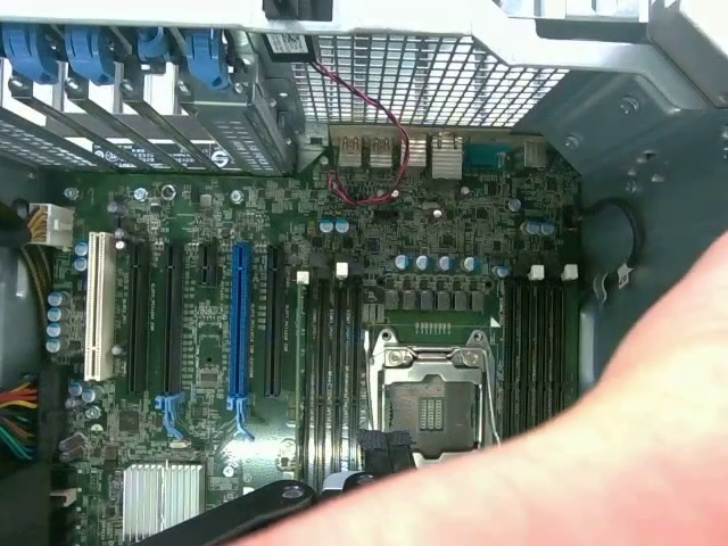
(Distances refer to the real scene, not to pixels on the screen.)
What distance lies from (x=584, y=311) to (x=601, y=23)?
176 mm

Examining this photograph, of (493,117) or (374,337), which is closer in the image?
(493,117)

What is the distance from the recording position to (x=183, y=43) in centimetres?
15.5

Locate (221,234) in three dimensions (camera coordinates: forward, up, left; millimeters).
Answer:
(271, 26, 86)

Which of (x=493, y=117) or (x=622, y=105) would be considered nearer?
(x=622, y=105)

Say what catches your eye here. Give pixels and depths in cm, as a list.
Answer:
- motherboard [204, 341]: 27.0 cm
- open socket [438, 399]: 27.0 cm

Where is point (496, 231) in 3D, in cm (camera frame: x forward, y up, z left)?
(27.7, 2.9, -8.2)

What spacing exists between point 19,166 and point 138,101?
5.33 inches

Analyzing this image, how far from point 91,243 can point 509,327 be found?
9.90 inches

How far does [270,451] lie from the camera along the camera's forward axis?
27.0 centimetres

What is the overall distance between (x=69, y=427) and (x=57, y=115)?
184 mm

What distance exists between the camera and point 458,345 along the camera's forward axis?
27.4cm

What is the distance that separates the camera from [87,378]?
252mm

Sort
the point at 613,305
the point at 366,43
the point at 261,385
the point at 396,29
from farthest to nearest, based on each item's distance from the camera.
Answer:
the point at 261,385, the point at 613,305, the point at 366,43, the point at 396,29

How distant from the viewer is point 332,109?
0.221 meters

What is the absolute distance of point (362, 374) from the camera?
10.66 inches

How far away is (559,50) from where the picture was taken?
0.467 ft

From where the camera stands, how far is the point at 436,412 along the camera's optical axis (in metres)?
0.270
